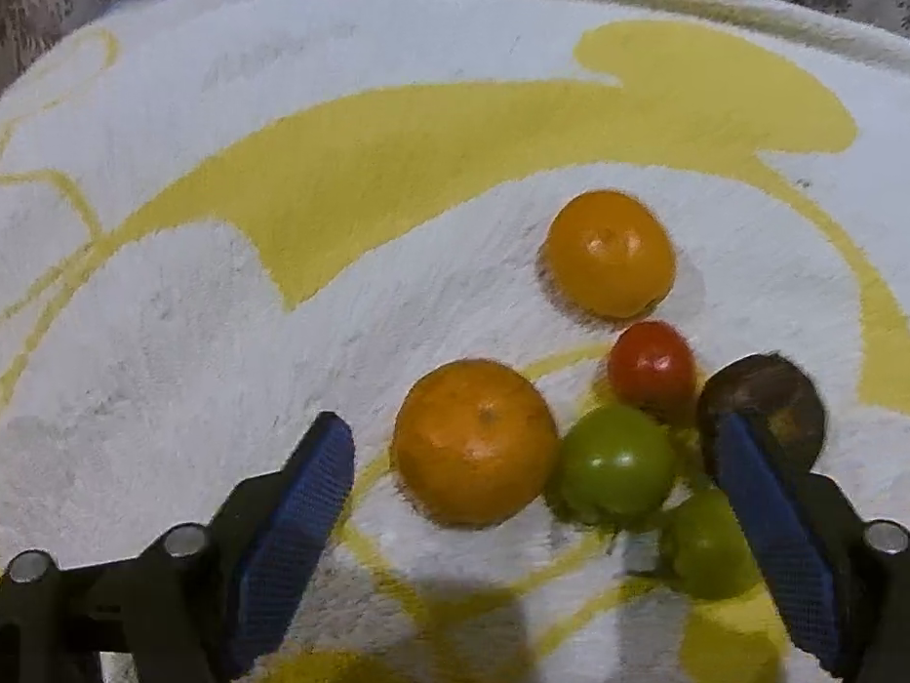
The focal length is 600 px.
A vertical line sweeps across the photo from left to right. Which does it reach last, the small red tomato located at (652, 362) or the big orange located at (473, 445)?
the small red tomato
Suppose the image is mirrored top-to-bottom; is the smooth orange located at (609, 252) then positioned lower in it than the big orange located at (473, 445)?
yes
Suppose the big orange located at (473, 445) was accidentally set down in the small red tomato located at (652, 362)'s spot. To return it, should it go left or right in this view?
left
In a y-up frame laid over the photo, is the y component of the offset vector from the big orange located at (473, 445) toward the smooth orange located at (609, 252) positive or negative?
positive
